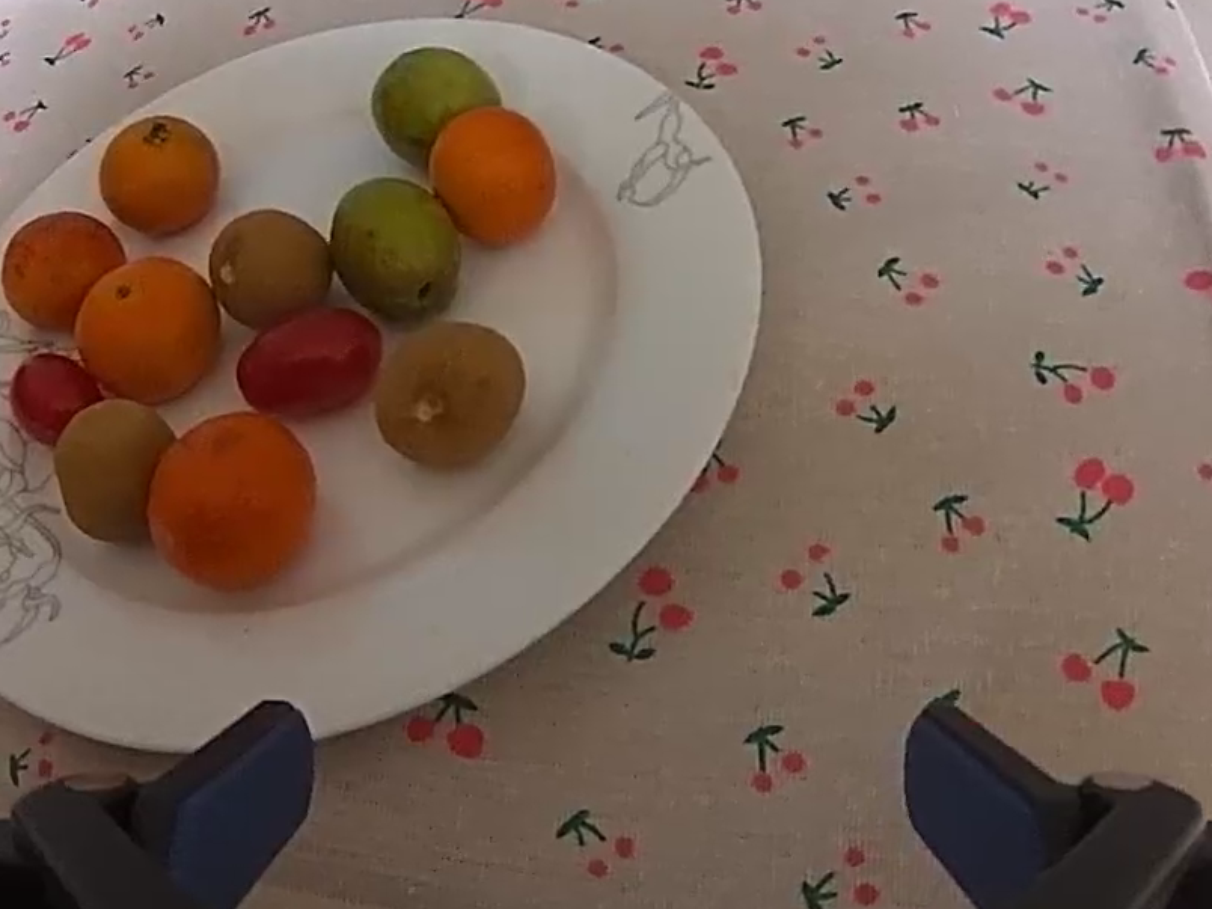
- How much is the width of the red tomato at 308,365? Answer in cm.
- 2.1 cm.
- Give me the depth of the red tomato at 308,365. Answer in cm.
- 22.1 cm.
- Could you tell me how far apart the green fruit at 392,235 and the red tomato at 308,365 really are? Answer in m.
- 0.032 m.
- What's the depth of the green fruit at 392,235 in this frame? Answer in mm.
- 224 mm.
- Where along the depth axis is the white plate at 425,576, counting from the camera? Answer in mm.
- 201 mm.
